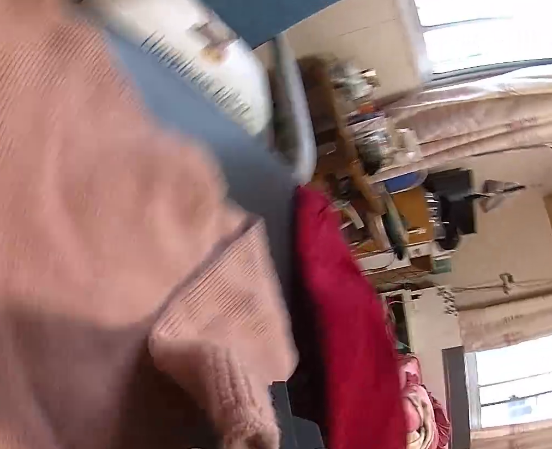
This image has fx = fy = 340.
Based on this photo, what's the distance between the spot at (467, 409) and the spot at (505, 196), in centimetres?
182.3 centimetres

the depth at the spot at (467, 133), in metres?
1.414 metres

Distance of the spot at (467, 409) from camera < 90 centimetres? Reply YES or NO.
NO

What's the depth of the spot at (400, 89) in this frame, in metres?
1.488 metres

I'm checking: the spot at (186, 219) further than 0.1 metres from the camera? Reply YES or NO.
YES

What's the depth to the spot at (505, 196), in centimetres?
157.8 centimetres

